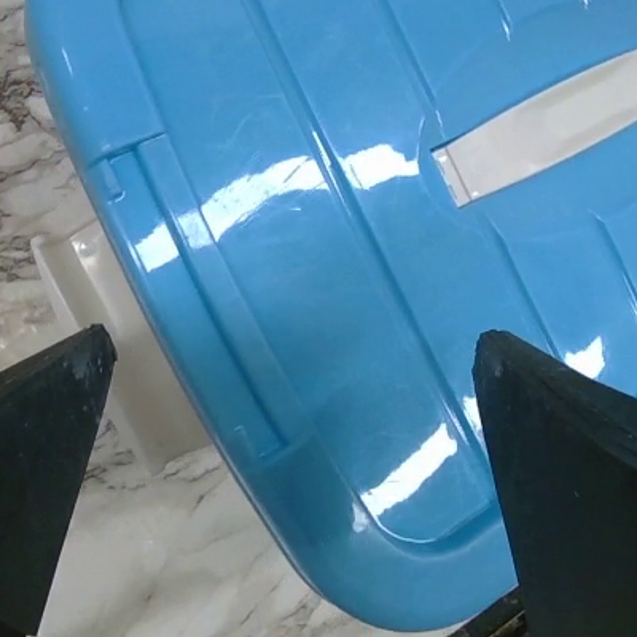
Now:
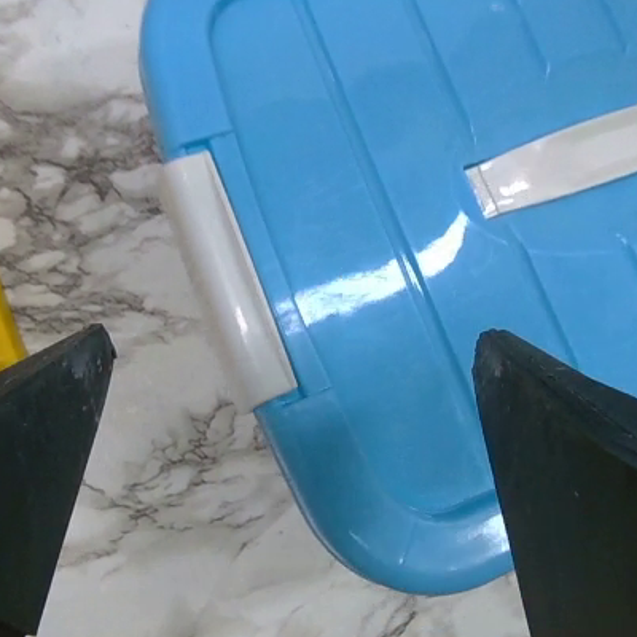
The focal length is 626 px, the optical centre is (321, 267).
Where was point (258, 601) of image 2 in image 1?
[219, 552]
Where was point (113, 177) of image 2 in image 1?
[30, 103]
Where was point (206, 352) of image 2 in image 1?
hidden
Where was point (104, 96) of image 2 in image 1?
[11, 5]
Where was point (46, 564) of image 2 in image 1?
on the gripper
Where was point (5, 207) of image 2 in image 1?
out of view
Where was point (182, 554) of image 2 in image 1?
[136, 514]
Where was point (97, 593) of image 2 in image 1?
hidden
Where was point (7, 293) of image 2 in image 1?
out of view
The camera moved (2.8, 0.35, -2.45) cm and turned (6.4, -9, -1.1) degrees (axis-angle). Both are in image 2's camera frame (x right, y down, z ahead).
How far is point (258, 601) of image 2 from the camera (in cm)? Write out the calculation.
Match in image 1: (219, 552)
Lens distortion: small
With the camera's turn undone = (219, 552) rotated by (-6.4, 9, 1.1) degrees = (309, 635)
Shift in x = 309 - 258 = 51 px
Pixels from centre = 309 - 321 = -12 px
Depth = (focal length * move right - pixels from centre * move ahead) / shift = (626 * 2.8 - (-12) * (-2.45)) / 51 = (1752.8 - 29.4) / 51 = 1723.4 / 51 = 33.8 cm
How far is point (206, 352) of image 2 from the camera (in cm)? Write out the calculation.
Match in image 1: hidden, so can't triangulate
Estimated depth ~ 36.6 cm
